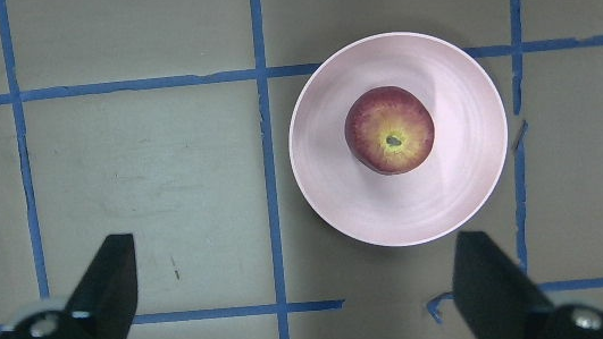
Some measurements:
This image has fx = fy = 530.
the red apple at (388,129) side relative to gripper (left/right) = right
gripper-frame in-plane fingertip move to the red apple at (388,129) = 0.092 m right and 0.029 m down
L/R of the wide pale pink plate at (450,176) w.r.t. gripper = right
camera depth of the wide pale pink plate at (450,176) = 0.508 m
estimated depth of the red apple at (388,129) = 0.438 m
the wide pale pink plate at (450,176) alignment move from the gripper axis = 0.167 m right and 0.088 m down
